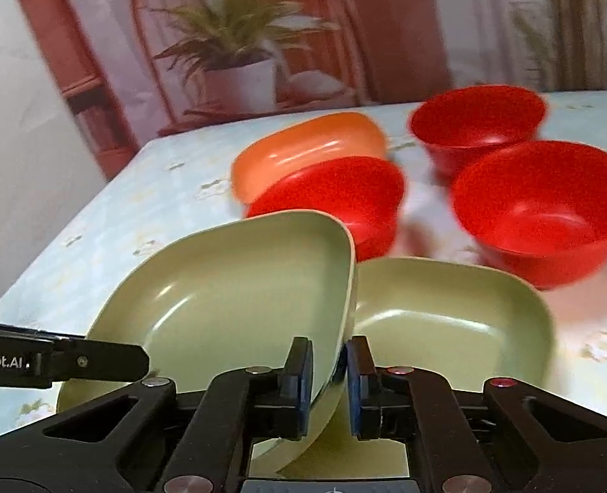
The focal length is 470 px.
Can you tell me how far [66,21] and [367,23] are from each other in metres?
0.622

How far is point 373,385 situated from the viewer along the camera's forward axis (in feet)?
0.322

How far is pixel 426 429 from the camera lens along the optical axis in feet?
0.235

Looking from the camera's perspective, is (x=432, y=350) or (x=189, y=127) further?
(x=189, y=127)

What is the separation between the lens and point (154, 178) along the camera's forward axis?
607mm

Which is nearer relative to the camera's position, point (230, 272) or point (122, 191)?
point (230, 272)

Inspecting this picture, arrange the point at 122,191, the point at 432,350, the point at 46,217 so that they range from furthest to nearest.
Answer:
the point at 46,217, the point at 122,191, the point at 432,350

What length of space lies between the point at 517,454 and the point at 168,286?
19.3 centimetres

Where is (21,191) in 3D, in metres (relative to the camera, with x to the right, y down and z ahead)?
(-0.729, -0.138, 1.065)

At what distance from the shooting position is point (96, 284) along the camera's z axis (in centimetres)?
44.2

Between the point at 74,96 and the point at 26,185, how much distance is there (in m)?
0.302

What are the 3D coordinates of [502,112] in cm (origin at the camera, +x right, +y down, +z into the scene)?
(17.4, -11.8, 38.1)

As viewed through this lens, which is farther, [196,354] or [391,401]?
[196,354]

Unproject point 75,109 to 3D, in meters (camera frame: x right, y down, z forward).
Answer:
(-0.521, -0.307, 0.960)

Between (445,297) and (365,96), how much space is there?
471mm

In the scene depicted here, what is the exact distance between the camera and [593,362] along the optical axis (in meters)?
0.208

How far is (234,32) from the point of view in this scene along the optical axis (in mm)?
670

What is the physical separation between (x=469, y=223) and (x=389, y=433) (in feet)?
0.682

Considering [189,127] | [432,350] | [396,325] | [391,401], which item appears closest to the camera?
[391,401]

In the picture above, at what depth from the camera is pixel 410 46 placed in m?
0.578

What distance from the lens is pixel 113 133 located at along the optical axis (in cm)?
95.8

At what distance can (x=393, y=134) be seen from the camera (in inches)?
19.00
